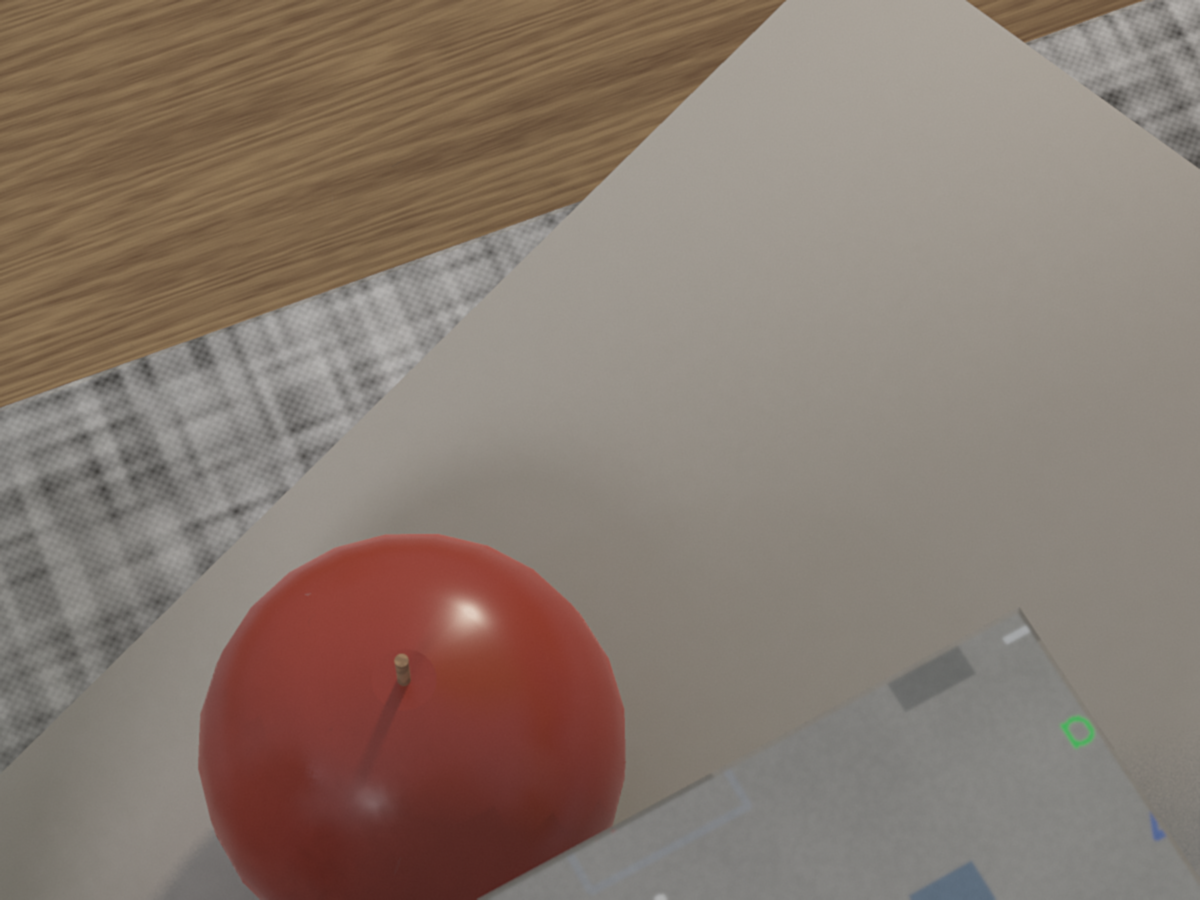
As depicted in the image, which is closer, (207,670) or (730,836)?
(730,836)

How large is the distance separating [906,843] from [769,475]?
1.086 feet

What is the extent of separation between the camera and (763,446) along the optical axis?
0.646m

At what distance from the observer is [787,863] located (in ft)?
1.027

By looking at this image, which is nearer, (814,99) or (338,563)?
(338,563)

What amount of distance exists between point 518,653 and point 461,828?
0.114 feet

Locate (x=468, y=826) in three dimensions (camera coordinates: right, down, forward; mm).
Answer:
(-24, 69, 538)

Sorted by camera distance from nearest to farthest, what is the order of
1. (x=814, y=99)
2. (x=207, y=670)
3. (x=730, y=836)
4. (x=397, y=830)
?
(x=730, y=836) → (x=397, y=830) → (x=207, y=670) → (x=814, y=99)

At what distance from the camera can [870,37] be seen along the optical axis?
27.18 inches

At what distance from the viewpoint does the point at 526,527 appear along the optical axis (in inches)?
25.08

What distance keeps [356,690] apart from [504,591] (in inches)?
1.42

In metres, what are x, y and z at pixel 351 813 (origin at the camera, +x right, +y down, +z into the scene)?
(-0.046, 0.067, 0.536)

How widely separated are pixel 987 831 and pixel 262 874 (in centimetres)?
26.3

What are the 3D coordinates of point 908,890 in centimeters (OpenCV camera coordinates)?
(3.3, 4.7, 31.2)

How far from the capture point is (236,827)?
552mm

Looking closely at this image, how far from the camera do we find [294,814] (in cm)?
54.0

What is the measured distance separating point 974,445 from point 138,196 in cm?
90.5

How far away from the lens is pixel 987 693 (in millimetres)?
321

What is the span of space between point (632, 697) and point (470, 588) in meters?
0.079

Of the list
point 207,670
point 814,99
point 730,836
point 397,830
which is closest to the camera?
point 730,836

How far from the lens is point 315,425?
647 millimetres

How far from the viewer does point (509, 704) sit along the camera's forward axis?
54.2 centimetres
